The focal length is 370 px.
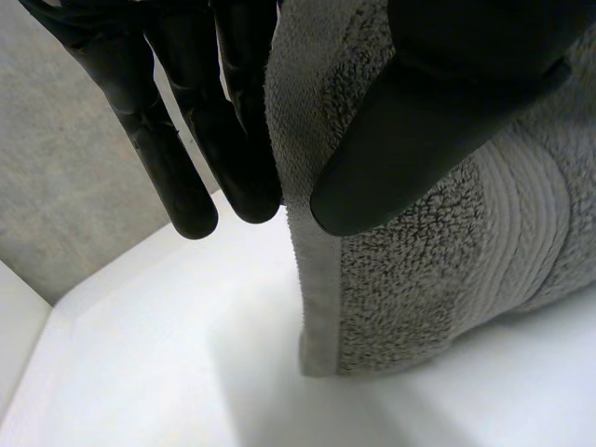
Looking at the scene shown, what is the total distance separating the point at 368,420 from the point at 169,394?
174mm

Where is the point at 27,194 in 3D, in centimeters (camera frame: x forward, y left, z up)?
(57.7, 43.3, 5.2)

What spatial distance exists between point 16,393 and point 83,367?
3.48 inches

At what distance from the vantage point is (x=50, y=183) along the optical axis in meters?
0.586

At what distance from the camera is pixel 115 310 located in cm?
46.0

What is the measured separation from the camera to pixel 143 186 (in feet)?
2.106

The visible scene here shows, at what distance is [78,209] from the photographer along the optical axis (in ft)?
2.004

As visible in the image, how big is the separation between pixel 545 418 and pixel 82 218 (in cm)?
66.7

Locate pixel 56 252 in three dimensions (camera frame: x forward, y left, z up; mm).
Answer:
(614, 411, -44)

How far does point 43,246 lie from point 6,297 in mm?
108

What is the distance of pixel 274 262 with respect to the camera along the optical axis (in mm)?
389

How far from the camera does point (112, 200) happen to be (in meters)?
0.627

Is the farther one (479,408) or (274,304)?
(274,304)

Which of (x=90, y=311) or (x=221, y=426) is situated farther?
(x=90, y=311)

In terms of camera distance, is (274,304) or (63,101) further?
(63,101)

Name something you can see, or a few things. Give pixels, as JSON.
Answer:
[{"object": "towel", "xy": [438, 252]}]

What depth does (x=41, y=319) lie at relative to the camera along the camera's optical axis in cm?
54.5

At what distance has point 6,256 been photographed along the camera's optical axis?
587mm
